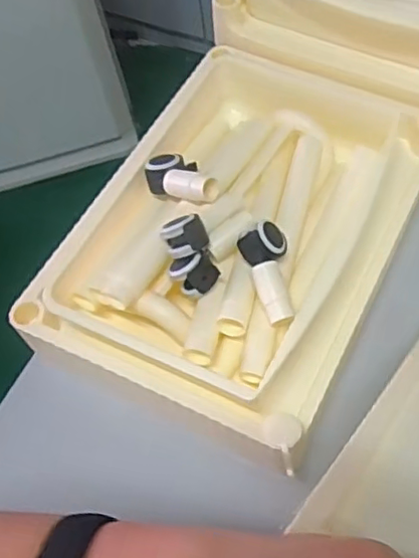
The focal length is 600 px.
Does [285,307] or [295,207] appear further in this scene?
[295,207]

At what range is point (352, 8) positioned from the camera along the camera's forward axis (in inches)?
30.38

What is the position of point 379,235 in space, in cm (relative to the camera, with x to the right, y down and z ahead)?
(20.3, -5.1, 69.9)

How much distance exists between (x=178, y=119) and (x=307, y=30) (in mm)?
230

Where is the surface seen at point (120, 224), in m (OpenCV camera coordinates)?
(-0.095, -0.059, 0.676)

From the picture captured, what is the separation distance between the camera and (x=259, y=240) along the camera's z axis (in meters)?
0.588

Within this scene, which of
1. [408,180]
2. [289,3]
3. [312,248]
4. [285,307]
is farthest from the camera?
[289,3]

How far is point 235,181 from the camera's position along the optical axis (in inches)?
27.33

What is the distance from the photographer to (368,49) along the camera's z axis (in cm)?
79.2

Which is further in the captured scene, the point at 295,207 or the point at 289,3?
the point at 289,3

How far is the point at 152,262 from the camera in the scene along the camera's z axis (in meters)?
0.612

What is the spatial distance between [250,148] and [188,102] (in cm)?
9.9

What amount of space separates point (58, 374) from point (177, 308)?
0.201 m

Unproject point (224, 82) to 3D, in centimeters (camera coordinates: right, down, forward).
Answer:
(2.2, -24.3, 76.1)

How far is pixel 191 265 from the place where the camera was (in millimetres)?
598

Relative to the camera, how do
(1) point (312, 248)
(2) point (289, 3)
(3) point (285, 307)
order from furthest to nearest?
(2) point (289, 3)
(1) point (312, 248)
(3) point (285, 307)

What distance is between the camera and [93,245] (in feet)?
2.197

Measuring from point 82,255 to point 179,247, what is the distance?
0.412ft

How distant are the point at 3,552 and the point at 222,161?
49.5cm

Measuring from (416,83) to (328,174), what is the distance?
0.637 feet

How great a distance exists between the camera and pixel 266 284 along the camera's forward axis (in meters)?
0.582

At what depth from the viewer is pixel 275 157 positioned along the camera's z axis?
0.710 metres

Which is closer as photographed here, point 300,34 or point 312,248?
point 312,248
